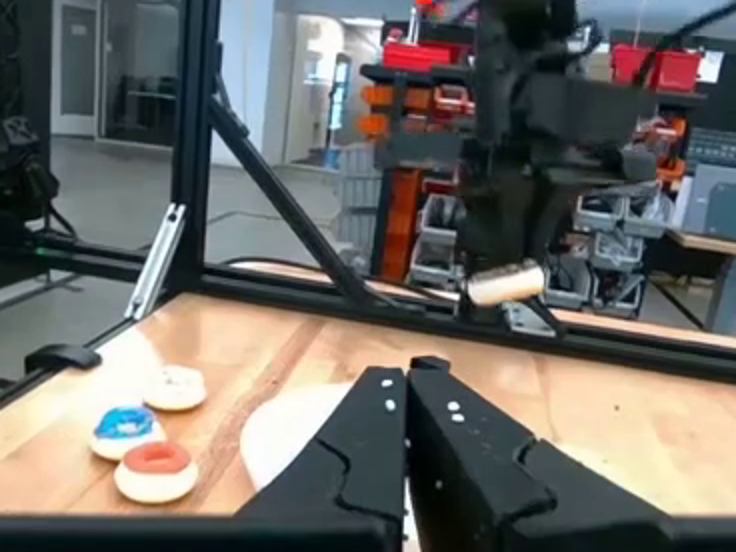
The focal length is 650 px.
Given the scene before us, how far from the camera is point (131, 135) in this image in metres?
4.722

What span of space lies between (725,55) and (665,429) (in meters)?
3.791

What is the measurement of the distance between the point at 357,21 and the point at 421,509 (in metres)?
4.982

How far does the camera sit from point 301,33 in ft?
15.552

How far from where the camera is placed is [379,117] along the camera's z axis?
100.37 inches

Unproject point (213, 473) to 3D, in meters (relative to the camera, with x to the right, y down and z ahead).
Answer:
(-0.105, 0.133, 0.432)

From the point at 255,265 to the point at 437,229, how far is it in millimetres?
1482

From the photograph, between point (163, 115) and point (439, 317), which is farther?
point (163, 115)

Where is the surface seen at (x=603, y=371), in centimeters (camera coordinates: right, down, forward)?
(25.0, 10.1, 70.3)

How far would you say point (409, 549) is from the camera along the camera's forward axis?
1.204 ft

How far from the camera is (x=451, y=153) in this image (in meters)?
0.365

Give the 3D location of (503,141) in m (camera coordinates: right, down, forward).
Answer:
(0.079, -0.079, 0.382)

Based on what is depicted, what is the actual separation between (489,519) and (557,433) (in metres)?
0.521

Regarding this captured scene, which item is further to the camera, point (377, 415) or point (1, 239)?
point (1, 239)

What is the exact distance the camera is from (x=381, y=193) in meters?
2.465

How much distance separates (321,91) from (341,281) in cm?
423.9

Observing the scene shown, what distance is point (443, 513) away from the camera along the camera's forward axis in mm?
80

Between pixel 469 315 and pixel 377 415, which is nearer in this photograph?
pixel 377 415

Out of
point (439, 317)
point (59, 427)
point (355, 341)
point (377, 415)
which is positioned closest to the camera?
point (377, 415)

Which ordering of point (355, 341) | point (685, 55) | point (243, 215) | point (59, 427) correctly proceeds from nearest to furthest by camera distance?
point (59, 427) → point (355, 341) → point (685, 55) → point (243, 215)

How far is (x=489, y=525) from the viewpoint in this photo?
0.063 metres

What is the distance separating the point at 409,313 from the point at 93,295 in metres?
2.838

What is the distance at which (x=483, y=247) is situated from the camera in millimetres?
422
